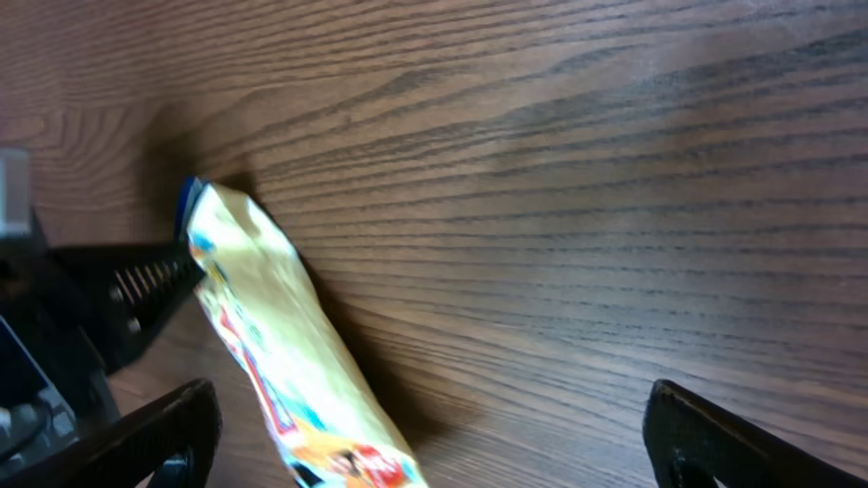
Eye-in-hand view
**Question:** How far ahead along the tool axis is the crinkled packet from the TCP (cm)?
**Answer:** 10.4 centimeters.

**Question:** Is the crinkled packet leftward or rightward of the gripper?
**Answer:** Left.

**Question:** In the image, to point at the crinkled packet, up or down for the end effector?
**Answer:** Down.

